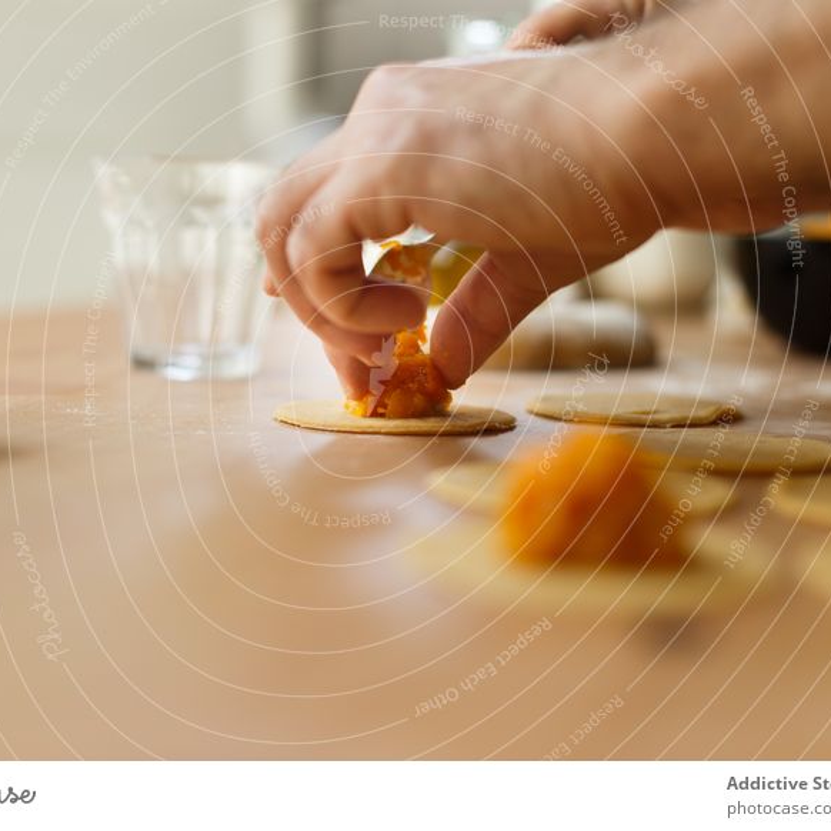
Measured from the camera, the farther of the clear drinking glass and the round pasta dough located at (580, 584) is the clear drinking glass.
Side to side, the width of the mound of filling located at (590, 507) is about 1.8 in.
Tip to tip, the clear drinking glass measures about 3.8 in.
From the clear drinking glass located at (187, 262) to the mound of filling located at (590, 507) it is 13.7 in.
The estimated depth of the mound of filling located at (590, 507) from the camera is 16.7 in.
